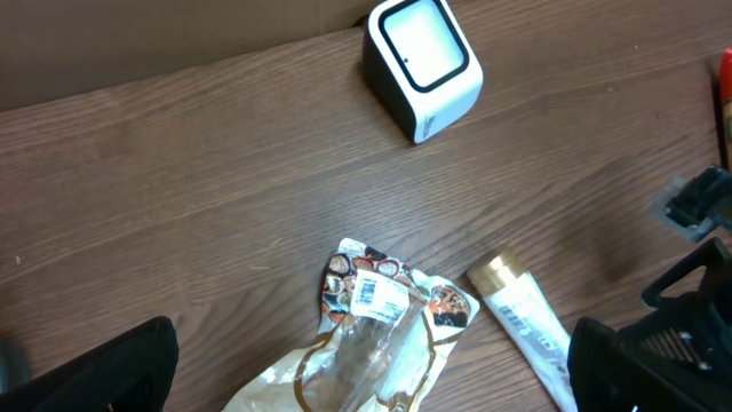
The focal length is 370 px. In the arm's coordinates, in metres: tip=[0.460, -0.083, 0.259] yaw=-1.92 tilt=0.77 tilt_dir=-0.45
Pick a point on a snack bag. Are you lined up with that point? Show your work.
Snack bag: pixel (397, 313)
Spot straight below the gripper: (337, 329)
Offset right in the picture ≈ 0.049 m
Offset up in the picture ≈ 0.014 m
Picture right, in the arm's axes = (cos(yaw), sin(yaw)) = (cos(-1.92), sin(-1.92)) = (-0.342, -0.940)
Picture up, in the arm's axes = (-sin(yaw), cos(yaw)) = (0.940, -0.342)
Move = offset right * picture right + offset up * picture up = 0.049 * (-0.342, -0.940) + 0.014 * (0.940, -0.342) = (-0.004, -0.051) m
New position = tip + move = (0.460, -0.083) + (-0.004, -0.051) = (0.456, -0.134) m
Length of the move = sqrt((-0.004)^2 + (-0.051)^2) = 0.051 m
Lined up (within 0.02 m)? 0.051 >= 0.02, so no
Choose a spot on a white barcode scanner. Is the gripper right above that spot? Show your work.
White barcode scanner: pixel (423, 72)
Spot straight below the gripper: (337, 329)
Offset right in the picture ≈ 0.072 m
Offset up in the picture ≈ 0.232 m
Picture right, in the arm's axes = (cos(yaw), sin(yaw)) = (cos(-1.92), sin(-1.92)) = (-0.342, -0.940)
Picture up, in the arm's axes = (-sin(yaw), cos(yaw)) = (0.940, -0.342)
Move = offset right * picture right + offset up * picture up = 0.072 * (-0.342, -0.940) + 0.232 * (0.940, -0.342) = (0.193, -0.147) m
New position = tip + move = (0.460, -0.083) + (0.193, -0.147) = (0.653, -0.230) m
Length of the move = sqrt(0.193^2 + (-0.147)^2) = 0.243 m
Lined up (within 0.02 m)? 0.243 >= 0.02, so no
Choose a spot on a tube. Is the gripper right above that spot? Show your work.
Tube: pixel (504, 282)
Spot straight below the gripper: (337, 329)
Offset right in the picture ≈ 0.146 m
Offset up in the picture ≈ 0.041 m
Picture right, in the arm's axes = (cos(yaw), sin(yaw)) = (cos(-1.92), sin(-1.92)) = (-0.342, -0.940)
Picture up, in the arm's axes = (-sin(yaw), cos(yaw)) = (0.940, -0.342)
Move = offset right * picture right + offset up * picture up = 0.146 * (-0.342, -0.940) + 0.041 * (0.940, -0.342) = (-0.011, -0.151) m
New position = tip + move = (0.460, -0.083) + (-0.011, -0.151) = (0.449, -0.234) m
Length of the move = sqrt((-0.011)^2 + (-0.151)^2) = 0.151 m
Lined up (within 0.02 m)? 0.151 >= 0.02, so no
